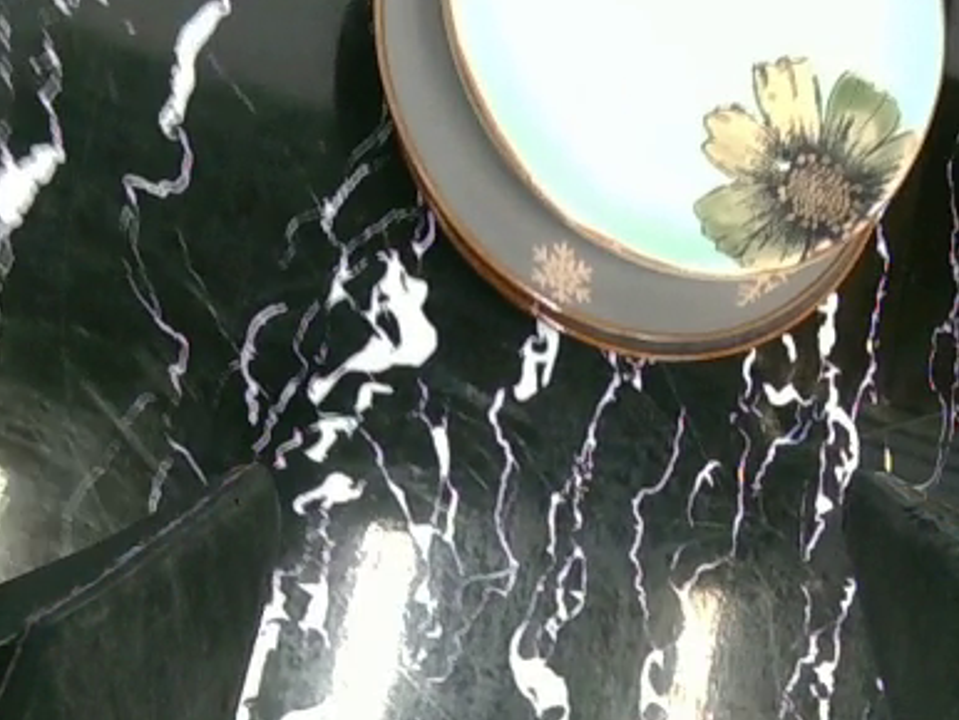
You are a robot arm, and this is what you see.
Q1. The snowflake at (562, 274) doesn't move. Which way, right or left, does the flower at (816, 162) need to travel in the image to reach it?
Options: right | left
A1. left

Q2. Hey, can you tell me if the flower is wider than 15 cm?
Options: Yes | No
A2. No

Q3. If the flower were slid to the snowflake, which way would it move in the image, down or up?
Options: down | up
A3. down

